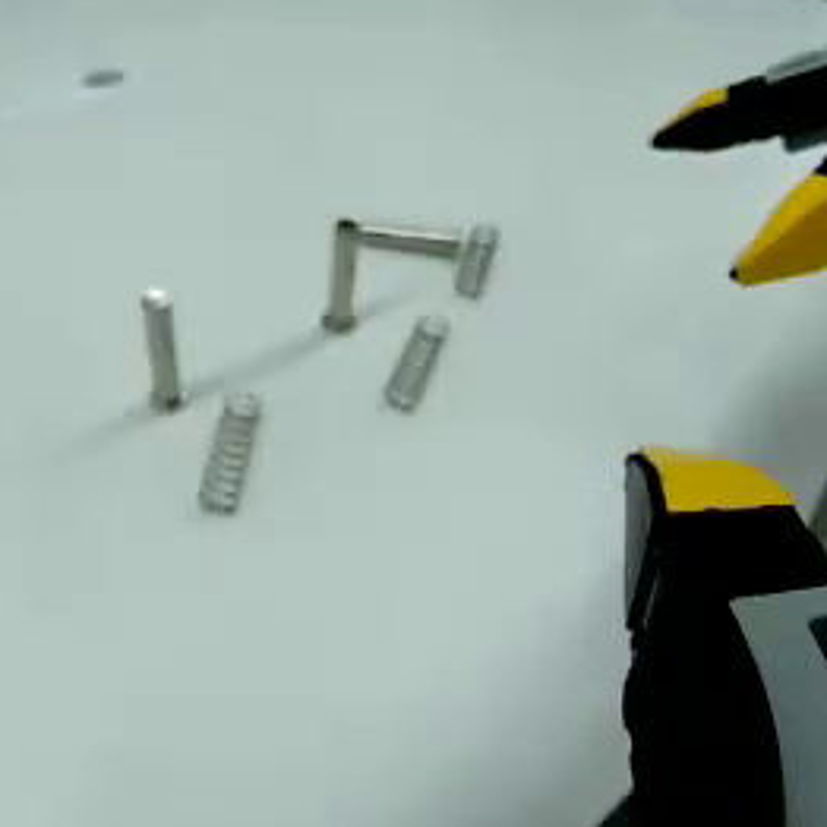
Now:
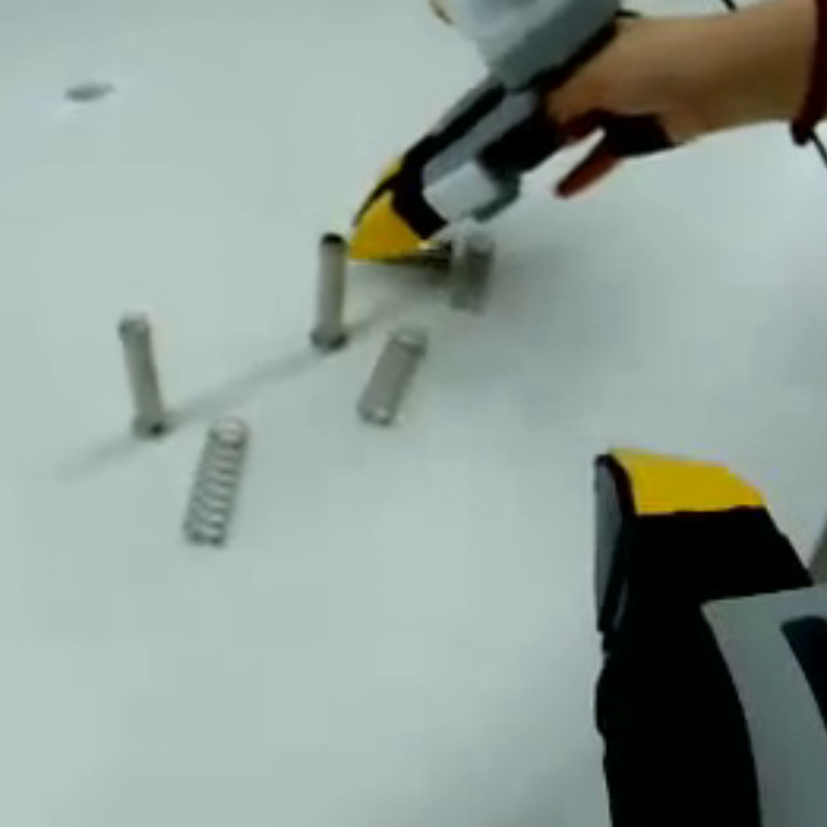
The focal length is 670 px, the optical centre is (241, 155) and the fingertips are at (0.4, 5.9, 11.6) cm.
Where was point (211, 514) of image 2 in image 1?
[224, 484]
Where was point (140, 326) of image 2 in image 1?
[161, 303]
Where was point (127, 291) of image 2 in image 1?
[141, 271]
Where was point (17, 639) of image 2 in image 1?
[28, 604]
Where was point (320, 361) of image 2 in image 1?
[329, 342]
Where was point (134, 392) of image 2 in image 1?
[152, 367]
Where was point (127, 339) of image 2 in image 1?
[148, 314]
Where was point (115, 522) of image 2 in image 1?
[127, 493]
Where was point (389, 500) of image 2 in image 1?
[403, 479]
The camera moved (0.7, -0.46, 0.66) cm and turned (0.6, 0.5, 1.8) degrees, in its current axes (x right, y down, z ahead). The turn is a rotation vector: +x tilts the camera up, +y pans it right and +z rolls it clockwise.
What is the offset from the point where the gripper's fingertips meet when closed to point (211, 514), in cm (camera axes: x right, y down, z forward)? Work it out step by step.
In image 1: (224, 484)
Lens distortion: too large to triangulate
Estimated depth ≈ 21.8 cm
Right of the camera ≈ -1.1 cm
Down from the camera ≈ 13.0 cm
From the fingertips = (right, down, depth) - fingertips = (-1.1, 13.0, 21.8) - (0.4, 5.9, 11.6) = (-1.5, 7.1, 10.2) cm
Between the fingers? no
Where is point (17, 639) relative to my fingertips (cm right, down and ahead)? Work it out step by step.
In image 1: (28, 604)
Lens distortion: too large to triangulate
Estimated depth ≈ 17.2 cm
Right of the camera ≈ -7.5 cm
Down from the camera ≈ 16.2 cm
From the fingertips = (right, down, depth) - fingertips = (-7.5, 16.2, 17.2) - (0.4, 5.9, 11.6) = (-7.9, 10.3, 5.6) cm
Between the fingers? no
